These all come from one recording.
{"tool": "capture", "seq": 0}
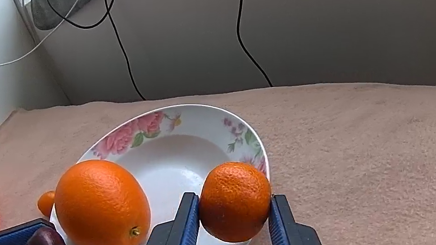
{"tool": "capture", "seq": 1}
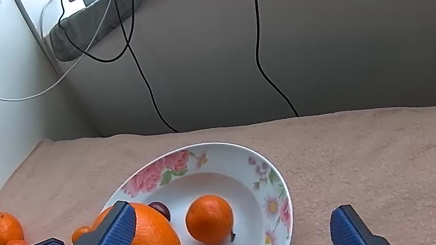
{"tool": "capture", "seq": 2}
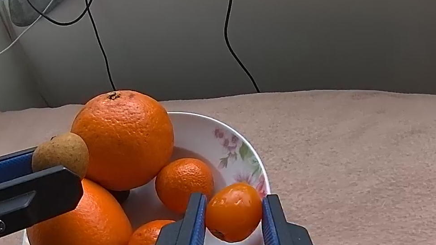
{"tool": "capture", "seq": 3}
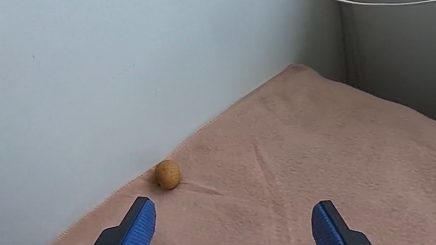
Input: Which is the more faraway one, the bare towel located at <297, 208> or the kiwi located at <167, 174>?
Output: kiwi
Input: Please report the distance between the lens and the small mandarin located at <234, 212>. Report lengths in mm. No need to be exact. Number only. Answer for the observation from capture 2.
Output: 113
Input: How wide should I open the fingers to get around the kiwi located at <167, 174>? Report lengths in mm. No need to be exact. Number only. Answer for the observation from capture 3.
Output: 31
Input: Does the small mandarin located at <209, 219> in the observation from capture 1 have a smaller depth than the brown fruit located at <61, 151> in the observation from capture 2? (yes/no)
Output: no
